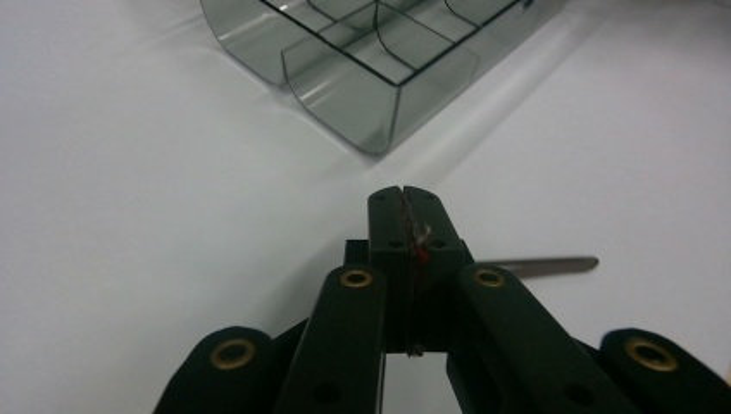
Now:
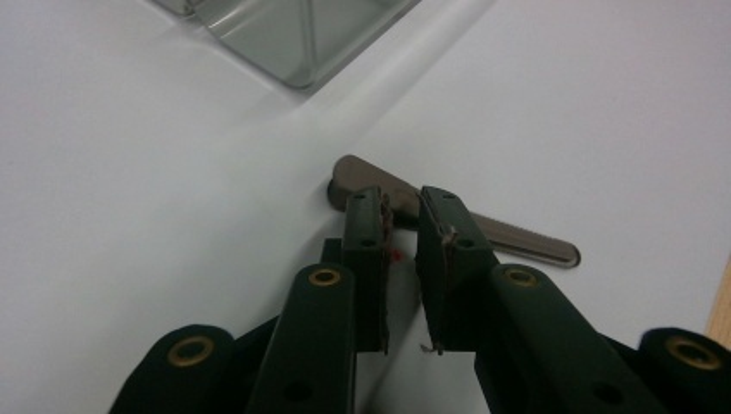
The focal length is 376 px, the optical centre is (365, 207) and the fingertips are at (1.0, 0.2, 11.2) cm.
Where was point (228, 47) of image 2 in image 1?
[313, 115]
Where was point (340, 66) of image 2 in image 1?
[405, 138]
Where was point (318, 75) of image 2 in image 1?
[390, 146]
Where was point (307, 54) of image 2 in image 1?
[385, 130]
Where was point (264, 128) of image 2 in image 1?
[340, 185]
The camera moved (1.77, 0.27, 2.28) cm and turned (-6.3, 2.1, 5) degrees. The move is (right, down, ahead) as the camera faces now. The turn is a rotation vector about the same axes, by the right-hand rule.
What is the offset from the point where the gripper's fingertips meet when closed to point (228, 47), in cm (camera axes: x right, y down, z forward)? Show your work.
Match in image 1: (313, 115)
Lens distortion: small
Corrected for the turn = (313, 115) rotated by (6.3, -2.1, -5) degrees = (287, 75)
Parallax in x = 287 - 228 = 59 px
Pixels from centre = 287 - 365 = -78 px
Depth = (focal length * move right - pixels from centre * move ahead) / parallax = (376 * 1.77 - (-78) * 2.28) / 59 = (665.52 - (-177.84)) / 59 = 843.36 / 59 = 14.3 cm
Right of the camera = (x - centre x) * depth / focal length = (228 - 365) * 14.3 / 376 = -5.2 cm
Down from the camera = (y - centre y) * depth / focal length = (47 - 207) * 14.3 / 376 = -6.1 cm
Offset = (right, down, depth) - fingertips = (-5.2, -6.1, 14.3) - (1.0, 0.2, 11.2) = (-6.2, -6.3, 3.1) cm
Would closing now pinch that exact spot? no
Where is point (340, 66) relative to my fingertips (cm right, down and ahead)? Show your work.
Match in image 1: (405, 138)
Lens distortion: small
Corrected for the turn = (405, 138) rotated by (6.3, -2.1, -5) degrees = (384, 92)
Parallax in x = 384 - 340 = 44 px
Pixels from centre = 384 - 365 = 19 px
Depth = (focal length * move right - pixels from centre * move ahead) / parallax = (376 * 1.77 - 19 * 2.28) / 44 = (665.52 - 43.32) / 44 = 622.2 / 44 = 14.1 cm
Right of the camera = (x - centre x) * depth / focal length = (340 - 365) * 14.1 / 376 = -0.9 cm
Down from the camera = (y - centre y) * depth / focal length = (66 - 207) * 14.1 / 376 = -5.3 cm
Offset = (right, down, depth) - fingertips = (-0.9, -5.3, 14.1) - (1.0, 0.2, 11.2) = (-1.9, -5.5, 2.9) cm
Would closing now pinch that exact spot? no
